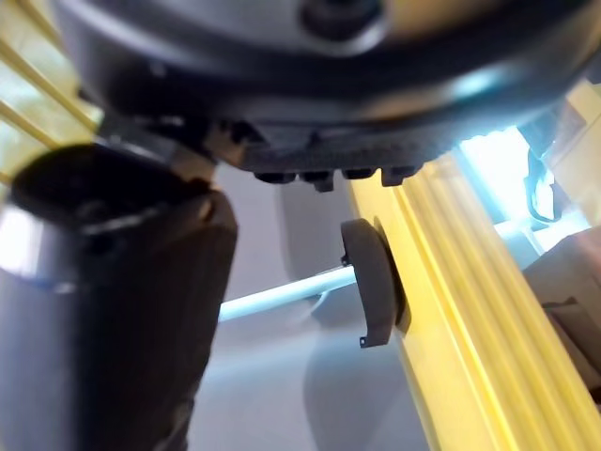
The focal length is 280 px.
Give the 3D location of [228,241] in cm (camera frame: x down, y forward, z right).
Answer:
(0.2, 6.4, -1.8)

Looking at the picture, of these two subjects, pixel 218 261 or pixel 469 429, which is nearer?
pixel 218 261

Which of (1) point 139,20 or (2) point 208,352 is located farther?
(2) point 208,352

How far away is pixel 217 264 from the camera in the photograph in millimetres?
62

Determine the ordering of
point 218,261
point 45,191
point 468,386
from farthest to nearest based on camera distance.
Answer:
1. point 468,386
2. point 218,261
3. point 45,191

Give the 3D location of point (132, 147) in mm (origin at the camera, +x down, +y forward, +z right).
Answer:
(-16, 53, -33)

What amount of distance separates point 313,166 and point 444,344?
5.71 inches

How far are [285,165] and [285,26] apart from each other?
3.4 cm

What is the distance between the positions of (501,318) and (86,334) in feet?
0.582

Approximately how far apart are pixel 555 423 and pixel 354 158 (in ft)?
0.516

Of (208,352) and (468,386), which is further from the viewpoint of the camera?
(468,386)

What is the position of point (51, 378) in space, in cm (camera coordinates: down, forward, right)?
(2.3, 4.4, -4.0)

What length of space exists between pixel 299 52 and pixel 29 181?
0.046 meters

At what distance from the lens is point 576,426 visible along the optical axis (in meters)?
0.128

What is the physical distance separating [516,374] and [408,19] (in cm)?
16.5

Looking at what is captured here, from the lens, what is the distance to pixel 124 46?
45 mm

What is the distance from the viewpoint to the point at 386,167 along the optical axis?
0.271ft

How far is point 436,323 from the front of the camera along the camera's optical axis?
0.174 m

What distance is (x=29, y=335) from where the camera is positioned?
1.64 inches

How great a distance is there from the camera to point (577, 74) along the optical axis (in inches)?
2.02

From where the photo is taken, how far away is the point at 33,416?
1.84 inches

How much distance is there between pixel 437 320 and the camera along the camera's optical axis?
173 millimetres

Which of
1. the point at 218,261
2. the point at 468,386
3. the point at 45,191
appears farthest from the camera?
the point at 468,386
